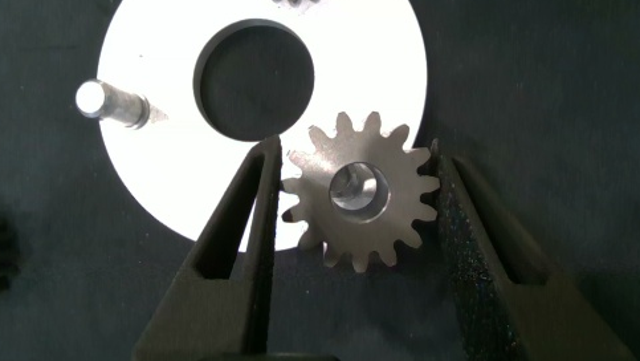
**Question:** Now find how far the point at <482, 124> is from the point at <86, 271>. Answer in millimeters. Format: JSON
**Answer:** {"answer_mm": 178}

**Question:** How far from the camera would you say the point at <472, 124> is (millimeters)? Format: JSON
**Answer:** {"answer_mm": 170}

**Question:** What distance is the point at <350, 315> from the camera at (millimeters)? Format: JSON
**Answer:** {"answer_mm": 174}

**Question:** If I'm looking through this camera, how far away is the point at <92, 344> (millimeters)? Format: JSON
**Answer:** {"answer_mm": 186}

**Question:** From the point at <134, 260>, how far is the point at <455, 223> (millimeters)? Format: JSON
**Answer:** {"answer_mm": 142}

